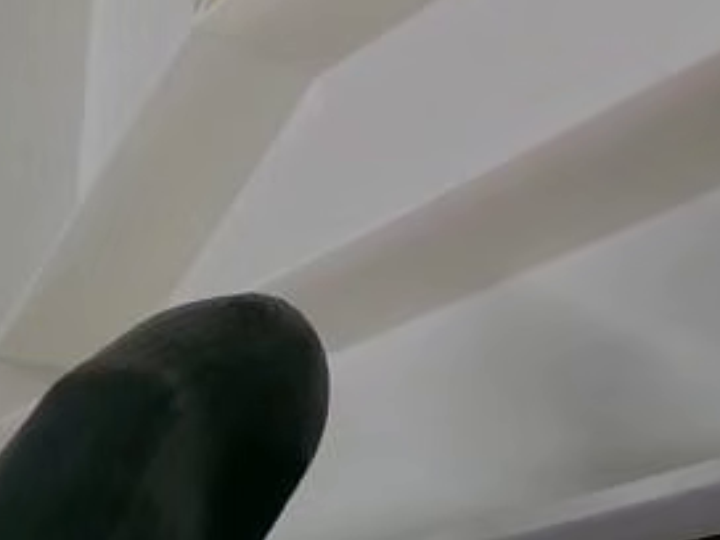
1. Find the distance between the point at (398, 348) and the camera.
18.5 cm
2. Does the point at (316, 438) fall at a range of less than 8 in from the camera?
Yes
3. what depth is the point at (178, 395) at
7.8 cm
